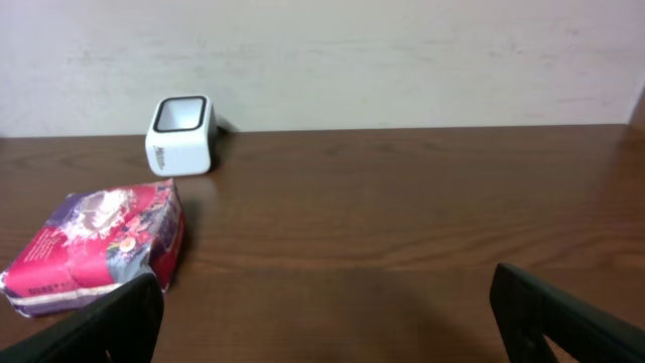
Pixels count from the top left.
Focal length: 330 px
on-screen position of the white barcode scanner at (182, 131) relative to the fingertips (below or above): above
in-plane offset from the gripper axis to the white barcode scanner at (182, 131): left 19.7 cm, down 5.9 cm
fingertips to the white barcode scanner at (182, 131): 43.0 cm
